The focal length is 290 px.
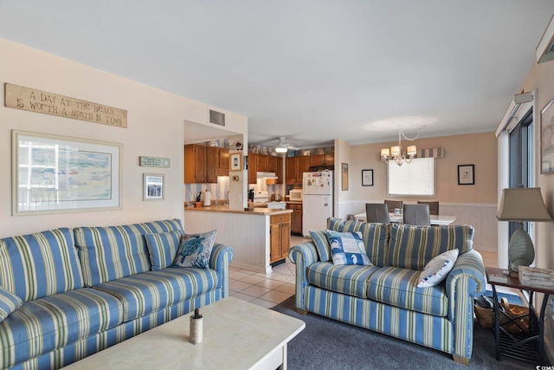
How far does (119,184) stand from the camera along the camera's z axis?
312 centimetres

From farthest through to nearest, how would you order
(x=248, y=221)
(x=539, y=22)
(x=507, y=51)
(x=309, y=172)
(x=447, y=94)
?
(x=309, y=172) → (x=248, y=221) → (x=447, y=94) → (x=507, y=51) → (x=539, y=22)

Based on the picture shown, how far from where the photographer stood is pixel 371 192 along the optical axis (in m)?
7.24

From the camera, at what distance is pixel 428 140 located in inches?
256

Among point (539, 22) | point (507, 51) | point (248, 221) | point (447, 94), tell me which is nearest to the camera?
point (539, 22)

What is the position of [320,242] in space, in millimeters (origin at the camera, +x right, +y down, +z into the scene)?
(467, 611, 3133)

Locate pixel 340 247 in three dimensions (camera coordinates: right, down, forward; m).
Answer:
(0.66, 0.64, 3.02)

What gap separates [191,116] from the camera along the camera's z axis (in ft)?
12.8

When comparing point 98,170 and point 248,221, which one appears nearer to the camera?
point 98,170

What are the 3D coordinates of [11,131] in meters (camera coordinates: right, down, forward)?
(-2.16, -0.44, 2.38)

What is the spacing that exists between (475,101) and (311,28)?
3.05 metres

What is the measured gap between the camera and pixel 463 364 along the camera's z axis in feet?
6.93

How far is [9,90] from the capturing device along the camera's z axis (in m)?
2.37

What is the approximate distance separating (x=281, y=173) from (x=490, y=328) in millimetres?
6297

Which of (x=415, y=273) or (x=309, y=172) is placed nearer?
(x=415, y=273)

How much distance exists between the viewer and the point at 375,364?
83.3 inches

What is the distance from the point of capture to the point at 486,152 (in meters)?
5.88

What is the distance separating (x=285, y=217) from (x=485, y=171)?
423cm

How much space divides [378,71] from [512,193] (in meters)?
1.59

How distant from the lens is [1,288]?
1.88 m

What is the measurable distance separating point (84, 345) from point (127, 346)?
2.03 ft

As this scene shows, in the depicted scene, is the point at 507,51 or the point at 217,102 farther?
the point at 217,102

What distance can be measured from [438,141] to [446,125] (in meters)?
1.07
